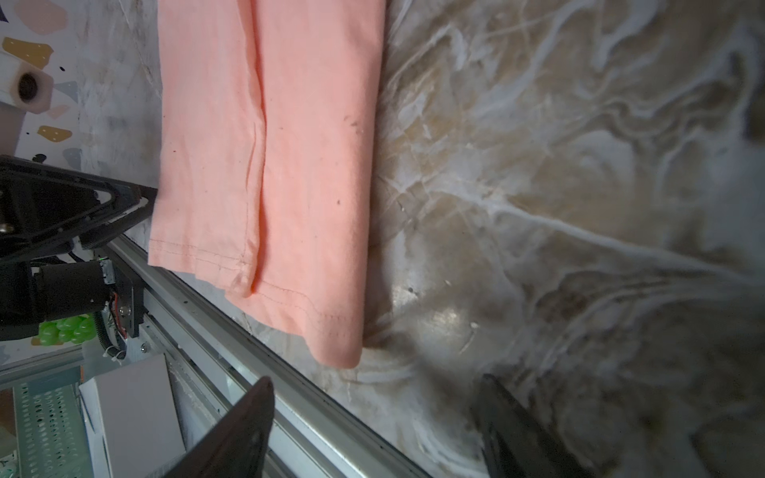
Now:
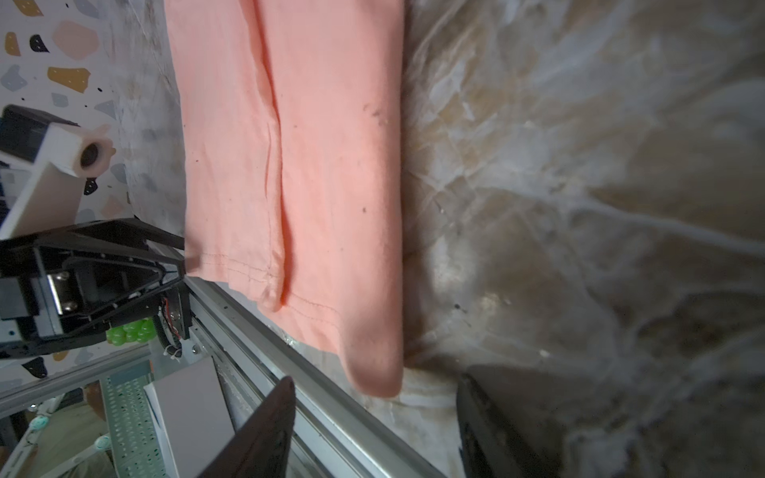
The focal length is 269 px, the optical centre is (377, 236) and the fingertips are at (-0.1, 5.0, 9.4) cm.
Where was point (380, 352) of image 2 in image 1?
[344, 330]
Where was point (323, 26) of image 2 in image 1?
[315, 48]
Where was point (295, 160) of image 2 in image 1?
[278, 157]
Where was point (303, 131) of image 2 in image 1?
[287, 133]
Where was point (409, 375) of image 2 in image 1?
[367, 353]
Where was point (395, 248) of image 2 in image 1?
[362, 236]
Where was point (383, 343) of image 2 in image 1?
[345, 319]
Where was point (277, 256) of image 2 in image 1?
[251, 245]
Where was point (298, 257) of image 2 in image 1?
[272, 247]
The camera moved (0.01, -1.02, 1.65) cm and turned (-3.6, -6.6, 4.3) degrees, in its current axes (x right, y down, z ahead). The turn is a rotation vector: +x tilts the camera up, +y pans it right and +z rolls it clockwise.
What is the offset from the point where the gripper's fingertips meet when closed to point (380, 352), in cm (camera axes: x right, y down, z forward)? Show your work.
In image 1: (344, 330)
Lens distortion: small
With the camera's turn undone = (344, 330) rotated by (3.6, 6.6, -4.3) degrees = (382, 312)
Parallax in y = 312 - 352 = -40 px
Pixels from centre = 312 - 236 = 76 px
Depth = (focal length · move down - pixels from centre · move ahead) / parallax = (269 · (-1.02) - 76 · 1.65) / (-40) = (-274.38 - 125.4) / (-40) = -399.78 / (-40) = 10.0 cm
Right of the camera ≈ 0.1 cm
Down from the camera ≈ 4.0 cm
Offset = (right, down, depth) - fingertips = (0.1, 4.0, 10.0) - (-0.1, 5.0, 9.4) = (0.2, -1.0, 0.6) cm
Between the fingers? maybe
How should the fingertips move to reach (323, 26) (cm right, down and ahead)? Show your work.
In image 1: (315, 48)
Lens distortion: small
With the camera's turn undone = (315, 48) rotated by (3.6, 6.6, -4.3) degrees = (330, 31)
Parallax in x = 330 - 323 = 7 px, too small to triangulate
Depth ≈ 9.7 cm
Right of the camera ≈ -1.9 cm
Down from the camera ≈ -7.1 cm
Offset = (right, down, depth) - fingertips = (-1.9, -7.1, 9.7) - (-0.1, 5.0, 9.4) = (-1.8, -12.1, 0.3) cm
Between the fingers? no
